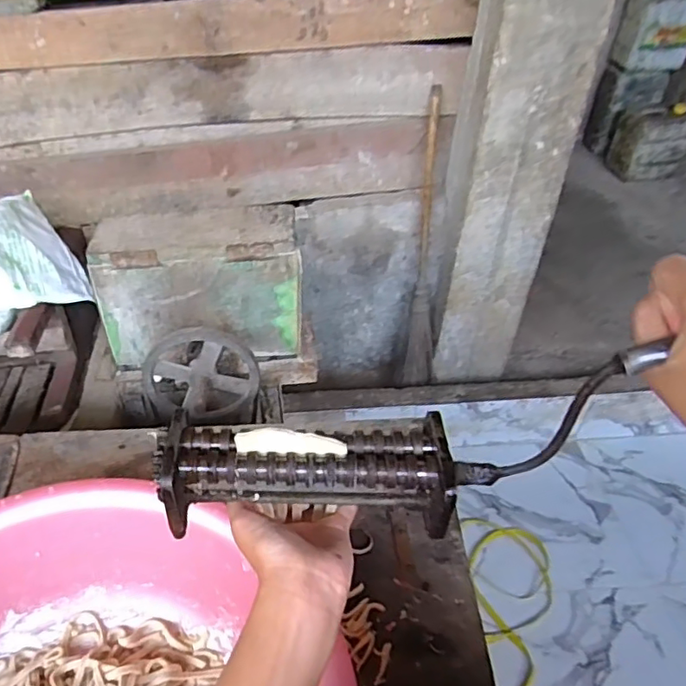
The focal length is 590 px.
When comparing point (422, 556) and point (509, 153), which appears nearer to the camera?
point (422, 556)

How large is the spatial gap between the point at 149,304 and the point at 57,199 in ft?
2.743

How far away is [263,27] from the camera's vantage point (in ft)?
5.035

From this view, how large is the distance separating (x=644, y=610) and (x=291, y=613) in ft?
4.634

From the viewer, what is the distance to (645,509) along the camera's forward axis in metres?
1.643

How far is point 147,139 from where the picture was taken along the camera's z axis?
1.630 m

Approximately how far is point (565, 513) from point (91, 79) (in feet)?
5.454

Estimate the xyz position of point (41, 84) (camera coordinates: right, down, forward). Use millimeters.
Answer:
(-761, -637, 1485)

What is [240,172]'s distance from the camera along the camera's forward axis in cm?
172.8

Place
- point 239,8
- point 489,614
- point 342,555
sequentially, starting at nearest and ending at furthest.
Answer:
point 342,555 < point 489,614 < point 239,8

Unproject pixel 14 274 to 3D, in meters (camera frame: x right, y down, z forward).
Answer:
(-0.696, -0.141, 1.187)

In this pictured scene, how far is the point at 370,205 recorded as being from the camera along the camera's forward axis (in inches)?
70.83

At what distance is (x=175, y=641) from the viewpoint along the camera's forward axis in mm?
481

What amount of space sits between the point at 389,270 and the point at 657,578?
3.649ft

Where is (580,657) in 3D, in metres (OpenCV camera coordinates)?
(0.525, 0.712, 1.306)

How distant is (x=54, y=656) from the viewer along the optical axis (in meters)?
0.460

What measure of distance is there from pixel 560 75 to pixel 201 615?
142.8 cm

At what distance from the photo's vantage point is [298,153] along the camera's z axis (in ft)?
5.694

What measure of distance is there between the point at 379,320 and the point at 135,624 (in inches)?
61.19

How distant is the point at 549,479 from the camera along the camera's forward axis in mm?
1726

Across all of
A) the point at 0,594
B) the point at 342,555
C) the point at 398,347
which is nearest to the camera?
the point at 342,555

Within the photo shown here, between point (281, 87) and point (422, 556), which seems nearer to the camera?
point (422, 556)

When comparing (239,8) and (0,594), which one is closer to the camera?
(0,594)
